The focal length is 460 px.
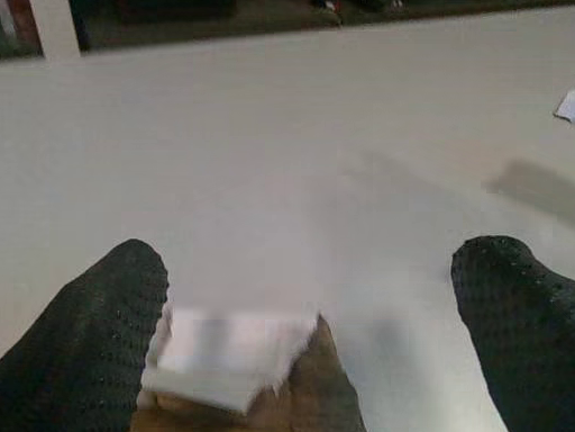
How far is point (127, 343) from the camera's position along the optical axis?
0.258 feet

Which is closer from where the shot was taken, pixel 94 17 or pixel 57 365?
pixel 57 365

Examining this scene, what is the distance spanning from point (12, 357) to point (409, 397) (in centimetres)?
17.9

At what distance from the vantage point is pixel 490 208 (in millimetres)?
325

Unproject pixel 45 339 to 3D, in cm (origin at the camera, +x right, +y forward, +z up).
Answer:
(-3.4, 6.2, -1.8)

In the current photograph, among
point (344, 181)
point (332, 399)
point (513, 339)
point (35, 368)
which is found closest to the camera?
point (35, 368)

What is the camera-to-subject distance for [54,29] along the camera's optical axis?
2.660 ft

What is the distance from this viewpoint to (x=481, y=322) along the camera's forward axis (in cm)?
9.1

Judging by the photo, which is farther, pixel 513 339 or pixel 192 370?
pixel 192 370

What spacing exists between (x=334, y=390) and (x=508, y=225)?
7.28 inches

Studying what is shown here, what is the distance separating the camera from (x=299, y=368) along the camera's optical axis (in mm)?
207

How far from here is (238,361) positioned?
20.7 cm

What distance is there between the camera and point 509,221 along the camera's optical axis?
31.6 cm

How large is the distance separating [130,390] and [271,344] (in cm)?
14.2

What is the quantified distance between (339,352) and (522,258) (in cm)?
14.3

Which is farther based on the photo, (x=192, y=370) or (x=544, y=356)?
(x=192, y=370)

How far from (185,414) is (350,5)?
1.036 meters

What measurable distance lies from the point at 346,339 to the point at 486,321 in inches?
5.57

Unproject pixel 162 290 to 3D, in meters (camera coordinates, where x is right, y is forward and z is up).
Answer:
(-0.029, 0.103, -0.017)

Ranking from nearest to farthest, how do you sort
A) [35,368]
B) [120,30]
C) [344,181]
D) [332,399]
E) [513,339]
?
[35,368], [513,339], [332,399], [344,181], [120,30]

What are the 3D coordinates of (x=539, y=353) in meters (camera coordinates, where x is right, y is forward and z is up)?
(0.040, 0.073, -0.022)

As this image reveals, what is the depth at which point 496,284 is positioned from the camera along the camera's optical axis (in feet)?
0.288

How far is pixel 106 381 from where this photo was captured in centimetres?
6.8
